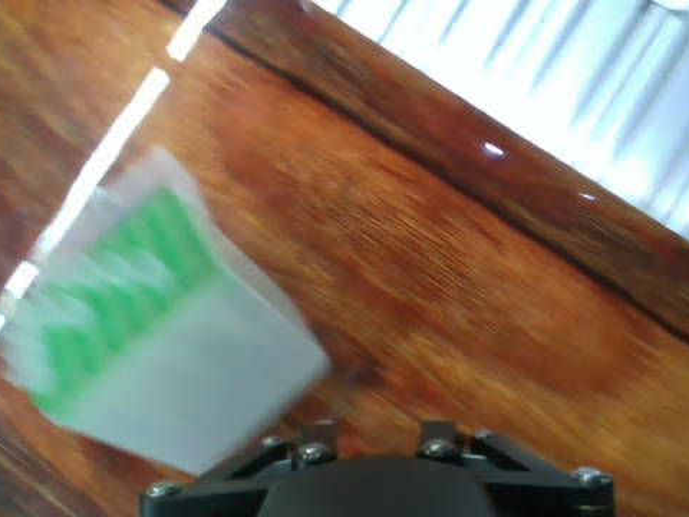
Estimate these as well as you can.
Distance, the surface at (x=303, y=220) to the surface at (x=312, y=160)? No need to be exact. approximately 5 cm
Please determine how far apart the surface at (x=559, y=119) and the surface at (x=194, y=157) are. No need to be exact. approximately 29 cm
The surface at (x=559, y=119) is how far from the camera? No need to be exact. approximately 49 cm
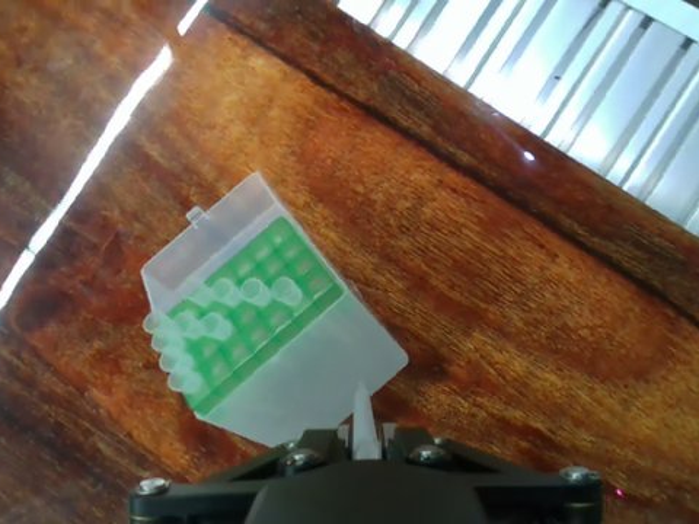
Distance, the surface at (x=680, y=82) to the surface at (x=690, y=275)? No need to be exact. approximately 13 cm
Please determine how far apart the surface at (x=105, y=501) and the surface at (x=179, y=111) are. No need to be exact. approximately 25 cm
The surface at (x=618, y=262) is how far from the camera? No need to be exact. approximately 41 cm
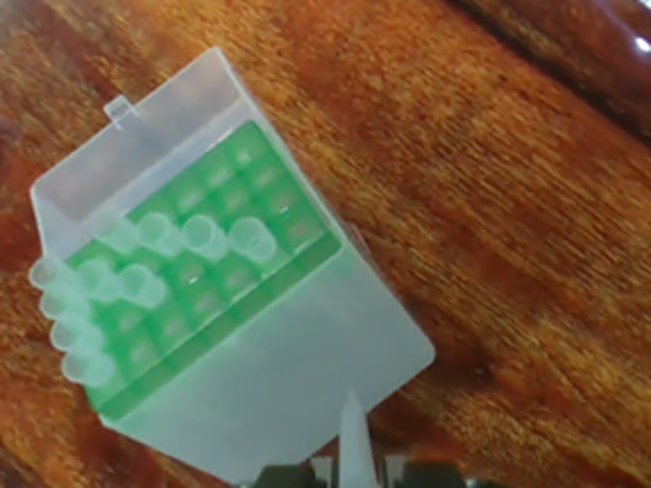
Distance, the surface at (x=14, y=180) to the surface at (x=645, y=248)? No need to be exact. approximately 35 cm
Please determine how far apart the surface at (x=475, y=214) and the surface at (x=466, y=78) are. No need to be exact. approximately 8 cm
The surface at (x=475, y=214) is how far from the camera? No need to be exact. approximately 56 cm
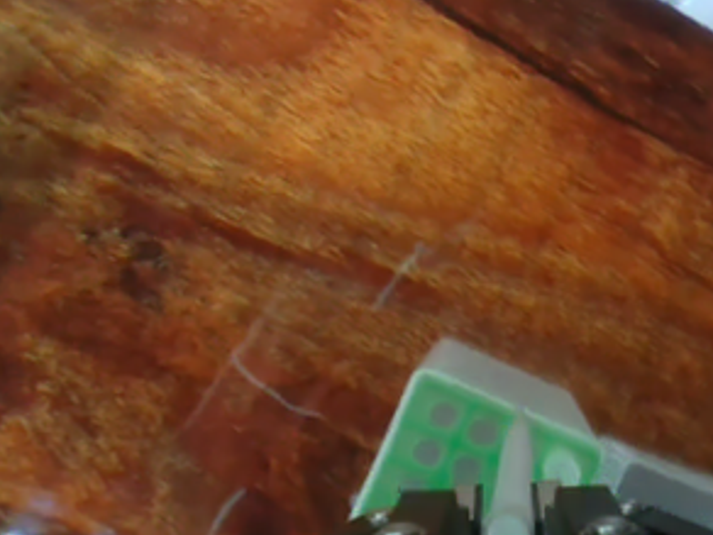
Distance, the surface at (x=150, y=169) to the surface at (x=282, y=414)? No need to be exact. approximately 15 cm
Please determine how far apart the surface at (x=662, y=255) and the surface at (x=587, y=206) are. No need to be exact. approximately 5 cm
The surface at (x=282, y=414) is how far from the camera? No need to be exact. approximately 61 cm
